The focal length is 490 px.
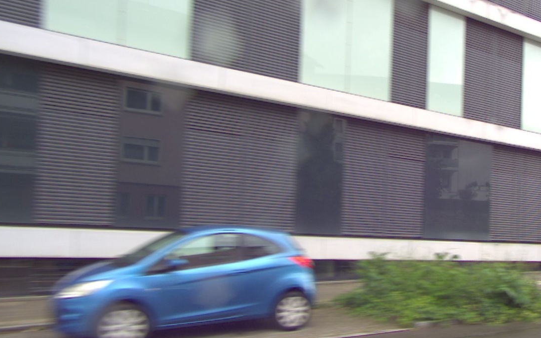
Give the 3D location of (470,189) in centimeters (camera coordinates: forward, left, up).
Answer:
(1444, -619, -58)

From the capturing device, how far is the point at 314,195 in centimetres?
1238

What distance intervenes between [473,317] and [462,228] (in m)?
7.13

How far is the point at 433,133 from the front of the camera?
1398 cm

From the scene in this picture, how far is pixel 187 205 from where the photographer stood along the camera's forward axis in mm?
11265

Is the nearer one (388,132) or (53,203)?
(53,203)

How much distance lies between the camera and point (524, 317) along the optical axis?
768 cm

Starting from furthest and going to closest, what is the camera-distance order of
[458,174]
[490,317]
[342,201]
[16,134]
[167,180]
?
[458,174] → [342,201] → [167,180] → [16,134] → [490,317]

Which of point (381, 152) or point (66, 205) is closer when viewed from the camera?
point (66, 205)

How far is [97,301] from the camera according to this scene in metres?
6.10

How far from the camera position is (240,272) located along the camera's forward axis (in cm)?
681

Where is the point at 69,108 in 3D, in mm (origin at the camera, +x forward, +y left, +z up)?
(10624, 3873, 1094)

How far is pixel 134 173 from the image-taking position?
10.9 meters

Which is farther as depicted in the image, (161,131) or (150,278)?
(161,131)

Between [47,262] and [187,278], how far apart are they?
5.04 meters

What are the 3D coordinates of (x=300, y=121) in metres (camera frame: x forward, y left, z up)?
(12.47, -0.77, 1.14)

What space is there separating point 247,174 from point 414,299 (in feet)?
17.5

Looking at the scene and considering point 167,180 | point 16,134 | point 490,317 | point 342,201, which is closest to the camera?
point 490,317

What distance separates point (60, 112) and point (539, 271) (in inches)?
550

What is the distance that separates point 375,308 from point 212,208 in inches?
188

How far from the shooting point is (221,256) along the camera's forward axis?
744 centimetres

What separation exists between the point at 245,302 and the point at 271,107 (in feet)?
20.6

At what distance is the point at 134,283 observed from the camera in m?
6.34
